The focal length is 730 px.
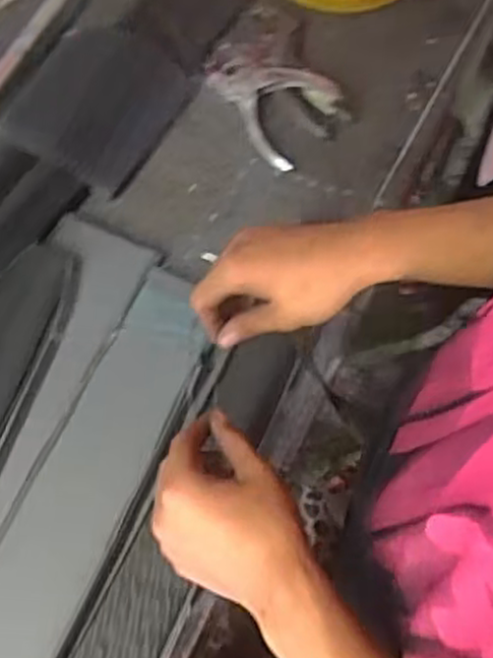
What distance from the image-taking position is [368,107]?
0.746 meters

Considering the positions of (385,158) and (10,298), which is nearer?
(10,298)

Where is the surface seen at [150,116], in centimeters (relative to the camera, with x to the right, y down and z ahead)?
(-9.9, -21.9, 73.9)

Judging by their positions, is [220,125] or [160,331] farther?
[220,125]

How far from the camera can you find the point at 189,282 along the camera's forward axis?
0.679 metres

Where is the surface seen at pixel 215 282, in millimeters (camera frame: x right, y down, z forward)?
(-24, -36, 546)

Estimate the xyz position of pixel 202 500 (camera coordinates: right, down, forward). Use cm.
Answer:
(-2.9, 11.0, 48.0)

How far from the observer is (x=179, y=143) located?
73.7 centimetres

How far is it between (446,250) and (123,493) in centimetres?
41.4

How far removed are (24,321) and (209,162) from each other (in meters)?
0.241

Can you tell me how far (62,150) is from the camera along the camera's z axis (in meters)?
0.700

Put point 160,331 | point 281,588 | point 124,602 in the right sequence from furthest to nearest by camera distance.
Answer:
point 160,331 → point 124,602 → point 281,588

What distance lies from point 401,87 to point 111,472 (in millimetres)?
497

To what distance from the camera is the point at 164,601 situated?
0.601 metres

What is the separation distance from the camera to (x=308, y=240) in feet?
1.733

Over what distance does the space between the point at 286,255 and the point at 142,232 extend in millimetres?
240

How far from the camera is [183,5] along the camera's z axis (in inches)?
29.69

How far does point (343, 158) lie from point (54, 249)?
0.303 metres

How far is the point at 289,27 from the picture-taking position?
75.9 cm

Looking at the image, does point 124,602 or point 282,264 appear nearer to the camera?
point 282,264

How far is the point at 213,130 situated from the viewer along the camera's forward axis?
74.1 centimetres

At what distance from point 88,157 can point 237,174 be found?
149 millimetres

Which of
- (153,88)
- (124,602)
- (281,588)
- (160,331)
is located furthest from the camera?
(153,88)
